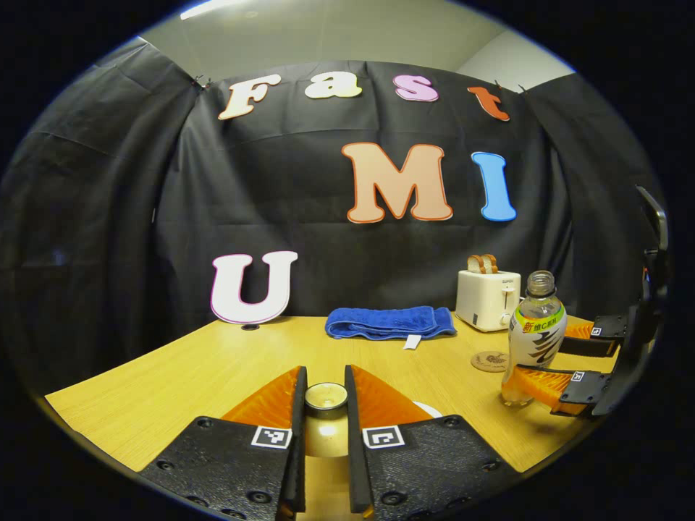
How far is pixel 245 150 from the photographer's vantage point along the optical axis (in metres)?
0.742

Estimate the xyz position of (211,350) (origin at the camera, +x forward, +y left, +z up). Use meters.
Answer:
(0.397, 0.285, -0.220)

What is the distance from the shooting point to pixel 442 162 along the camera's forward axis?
2.263 feet

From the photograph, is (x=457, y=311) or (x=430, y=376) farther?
(x=457, y=311)

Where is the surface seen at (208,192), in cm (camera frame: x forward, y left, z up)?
(73.4, 52.2, 29.8)

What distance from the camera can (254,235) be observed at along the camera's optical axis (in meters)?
0.759

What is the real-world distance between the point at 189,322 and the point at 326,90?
3.776ft

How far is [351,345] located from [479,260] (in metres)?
0.413

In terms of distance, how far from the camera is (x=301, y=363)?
38.4 centimetres

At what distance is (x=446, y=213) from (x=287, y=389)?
0.740 meters

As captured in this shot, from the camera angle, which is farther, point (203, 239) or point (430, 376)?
point (203, 239)

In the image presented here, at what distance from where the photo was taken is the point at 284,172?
732 mm

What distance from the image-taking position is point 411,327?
539mm

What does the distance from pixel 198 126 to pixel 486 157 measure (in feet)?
3.973

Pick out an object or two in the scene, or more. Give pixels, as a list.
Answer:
- lid [326,397]

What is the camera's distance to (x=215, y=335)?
1.631 ft

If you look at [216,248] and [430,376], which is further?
[216,248]

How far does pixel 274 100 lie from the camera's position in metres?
0.726
